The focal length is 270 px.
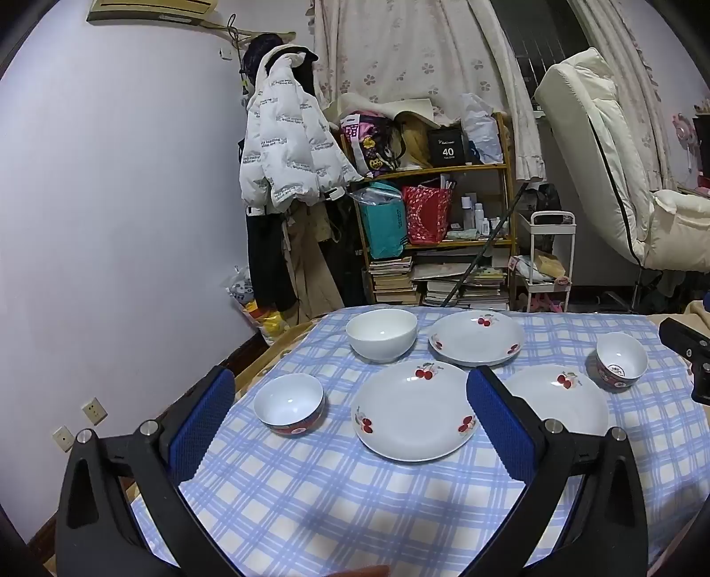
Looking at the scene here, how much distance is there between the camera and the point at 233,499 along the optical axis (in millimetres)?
258

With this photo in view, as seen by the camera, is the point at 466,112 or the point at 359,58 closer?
the point at 466,112

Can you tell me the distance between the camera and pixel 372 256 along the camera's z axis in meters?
1.229

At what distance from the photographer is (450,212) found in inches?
45.95

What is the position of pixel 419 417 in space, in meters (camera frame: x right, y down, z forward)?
(0.098, 0.187, 0.359)

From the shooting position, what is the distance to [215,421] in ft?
0.249

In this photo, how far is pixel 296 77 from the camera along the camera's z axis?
1.001 metres

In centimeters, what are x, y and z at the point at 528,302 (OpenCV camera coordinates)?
(69.7, 5.1, 91.6)

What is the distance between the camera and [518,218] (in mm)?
974

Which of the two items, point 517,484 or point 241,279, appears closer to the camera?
point 517,484

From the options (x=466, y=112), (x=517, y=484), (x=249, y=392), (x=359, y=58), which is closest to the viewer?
(x=517, y=484)

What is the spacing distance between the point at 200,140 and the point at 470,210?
132.4 cm

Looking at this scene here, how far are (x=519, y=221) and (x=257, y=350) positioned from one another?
4.725 feet

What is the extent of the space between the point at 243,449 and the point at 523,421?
0.413 m

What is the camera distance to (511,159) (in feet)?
2.892

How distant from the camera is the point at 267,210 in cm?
104.3

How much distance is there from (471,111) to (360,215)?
2.217 feet

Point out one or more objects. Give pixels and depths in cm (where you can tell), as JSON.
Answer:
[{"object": "white jacket", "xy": [284, 155], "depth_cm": 83.7}, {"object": "lilac wall", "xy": [111, 222]}, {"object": "small red-banded bowl", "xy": [288, 404], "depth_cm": 41.7}, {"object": "plain white bowl", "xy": [381, 333]}]
